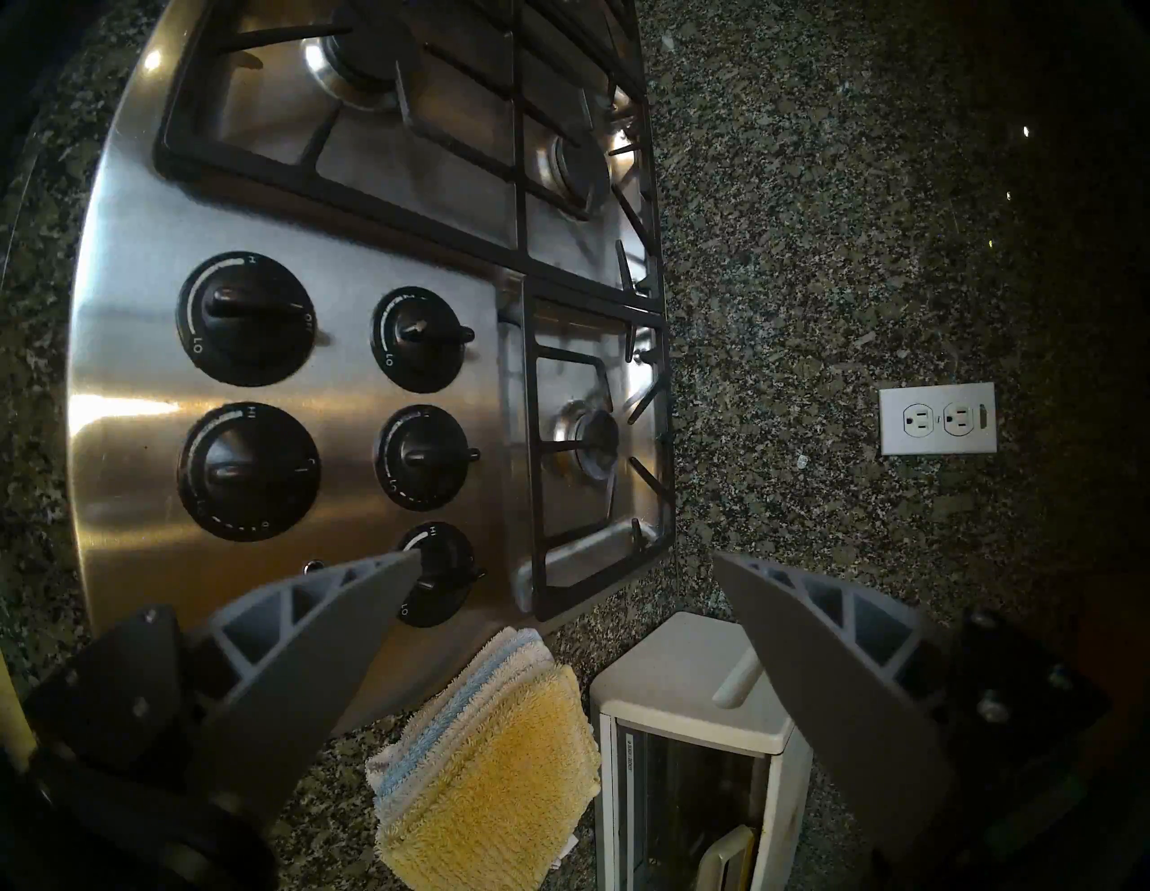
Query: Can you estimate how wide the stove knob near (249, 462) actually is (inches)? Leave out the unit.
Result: 2.6
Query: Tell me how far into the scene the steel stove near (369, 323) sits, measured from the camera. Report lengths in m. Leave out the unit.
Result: 0.253
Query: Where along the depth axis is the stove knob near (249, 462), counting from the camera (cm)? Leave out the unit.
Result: 19.6
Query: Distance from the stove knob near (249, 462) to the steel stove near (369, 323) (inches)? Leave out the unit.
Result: 4.1
